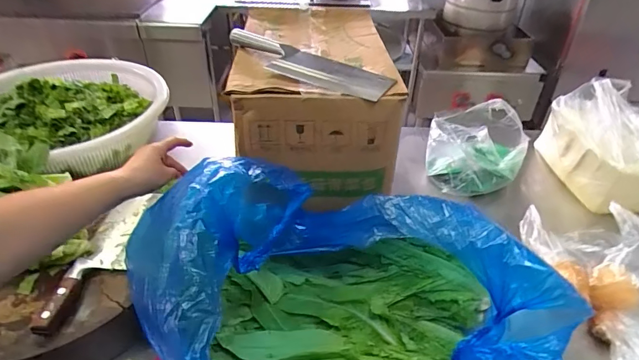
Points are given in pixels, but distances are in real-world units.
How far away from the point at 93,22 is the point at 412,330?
7.439ft

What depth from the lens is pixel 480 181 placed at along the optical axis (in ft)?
3.126

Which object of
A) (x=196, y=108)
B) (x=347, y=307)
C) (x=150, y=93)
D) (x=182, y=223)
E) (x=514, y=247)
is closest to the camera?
(x=182, y=223)

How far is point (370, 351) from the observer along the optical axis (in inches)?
21.16

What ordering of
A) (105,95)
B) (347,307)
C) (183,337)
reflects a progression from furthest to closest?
(105,95), (347,307), (183,337)

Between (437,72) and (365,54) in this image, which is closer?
(365,54)

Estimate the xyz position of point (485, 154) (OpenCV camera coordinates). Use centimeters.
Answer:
(39.7, -6.0, 99.4)

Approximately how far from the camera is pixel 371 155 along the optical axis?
66.4 cm

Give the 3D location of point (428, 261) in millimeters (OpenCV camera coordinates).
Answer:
(168, 126, 645)

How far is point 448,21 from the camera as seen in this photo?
8.244 ft

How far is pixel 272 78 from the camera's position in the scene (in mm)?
674

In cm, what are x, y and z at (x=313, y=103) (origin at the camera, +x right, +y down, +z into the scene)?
(-0.9, -11.4, 62.3)

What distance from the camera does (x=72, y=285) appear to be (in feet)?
2.026

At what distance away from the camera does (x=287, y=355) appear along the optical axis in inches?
21.34

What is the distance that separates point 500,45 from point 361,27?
174.6cm

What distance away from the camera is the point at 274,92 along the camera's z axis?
2.045ft

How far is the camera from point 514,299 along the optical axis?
483 mm

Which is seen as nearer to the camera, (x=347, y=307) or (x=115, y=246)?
(x=347, y=307)

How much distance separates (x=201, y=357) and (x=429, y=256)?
1.337 ft

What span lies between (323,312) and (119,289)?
1.014ft

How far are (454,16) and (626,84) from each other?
1514mm

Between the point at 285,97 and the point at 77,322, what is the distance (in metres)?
0.437

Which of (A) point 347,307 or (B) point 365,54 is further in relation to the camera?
(B) point 365,54
